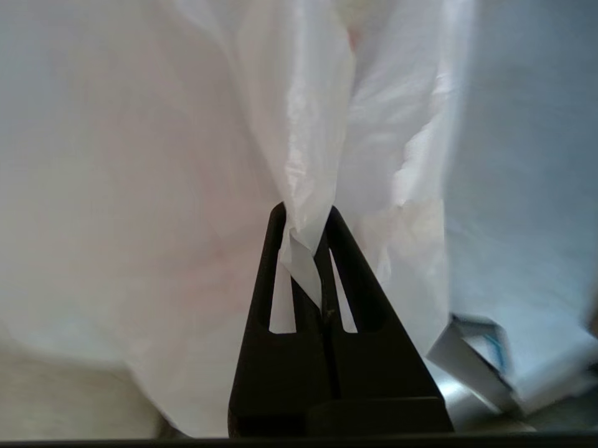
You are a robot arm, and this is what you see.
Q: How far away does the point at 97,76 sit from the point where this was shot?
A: 19.3 inches
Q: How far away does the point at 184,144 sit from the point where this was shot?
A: 22.5 inches
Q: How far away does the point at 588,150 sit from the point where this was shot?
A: 34.1 inches
